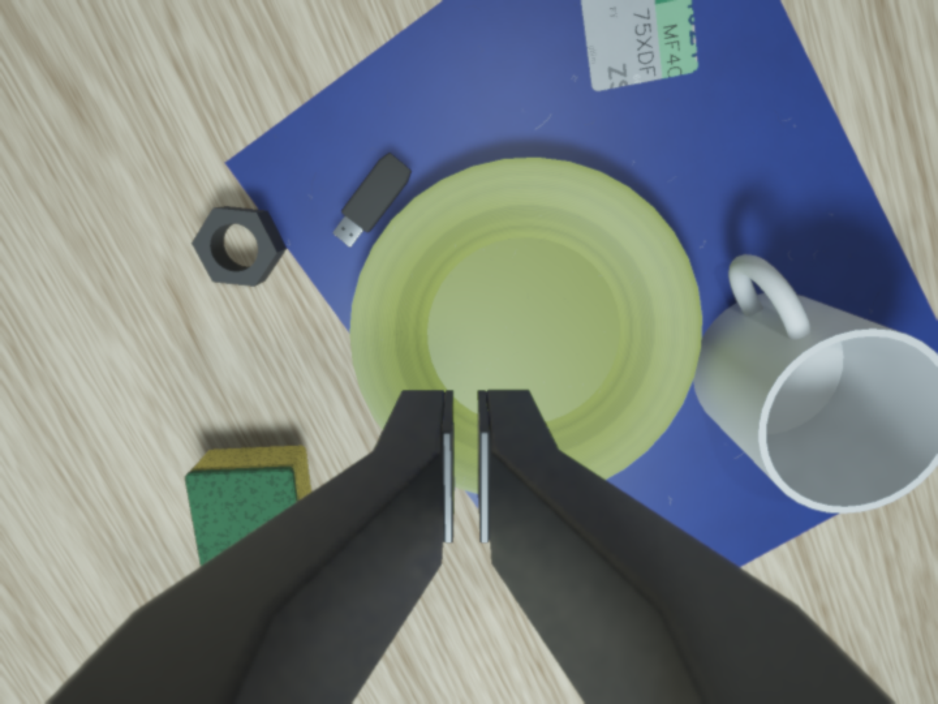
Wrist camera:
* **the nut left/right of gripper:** left
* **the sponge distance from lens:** 14 inches
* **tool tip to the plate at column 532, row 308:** 9 inches
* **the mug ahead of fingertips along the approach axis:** 9 inches
